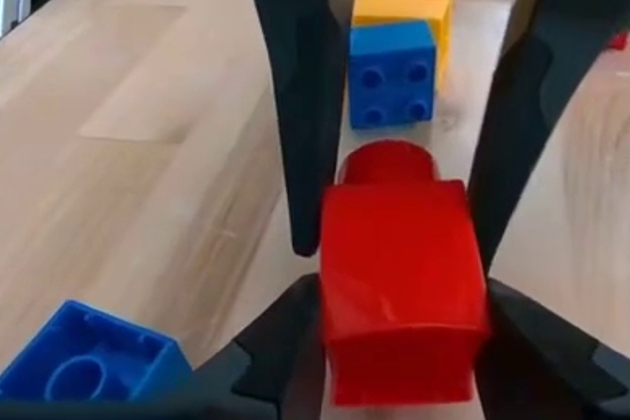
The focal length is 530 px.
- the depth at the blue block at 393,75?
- 0.184 m
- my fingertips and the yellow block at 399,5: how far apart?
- 0.134 m
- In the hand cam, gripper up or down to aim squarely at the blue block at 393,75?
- up
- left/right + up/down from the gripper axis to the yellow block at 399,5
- 0.008 m to the right and 0.057 m up
